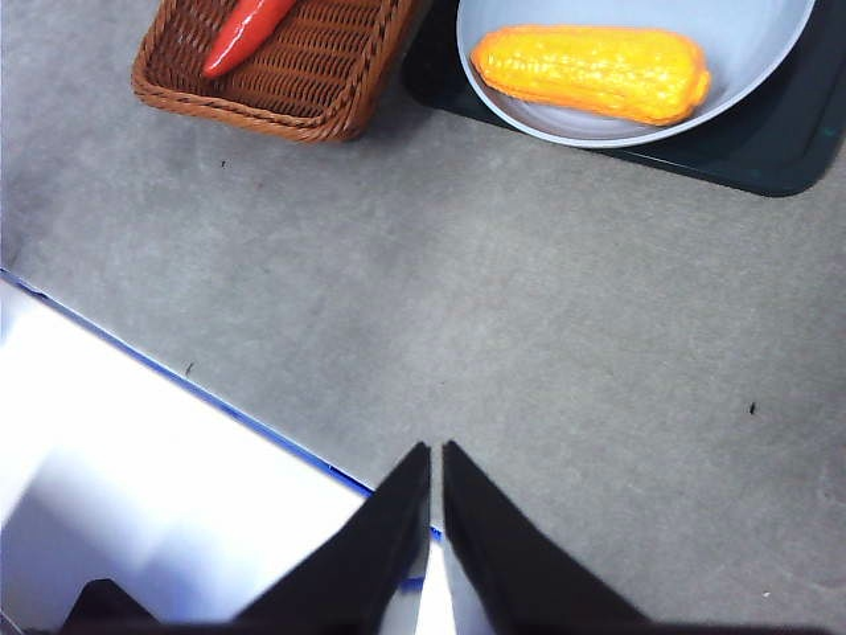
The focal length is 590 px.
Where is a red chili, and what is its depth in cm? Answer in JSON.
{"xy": [245, 33], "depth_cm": 43.2}
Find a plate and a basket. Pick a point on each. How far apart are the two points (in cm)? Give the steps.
Plate: pixel (767, 40), depth ~ 32.3 cm
Basket: pixel (311, 80), depth ~ 42.0 cm
Offset in the image plane ~ 26.7 cm
Depth offset = 42.0 - 32.3 = 9.7 cm
Distance = sqrt(offset in the image plane**2 + depth offset**2) = sqrt(26.7**2 + 9.7**2) = 28.4 cm
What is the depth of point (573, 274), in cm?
34.1
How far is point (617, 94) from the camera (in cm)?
31.8
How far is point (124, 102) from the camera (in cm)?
50.7
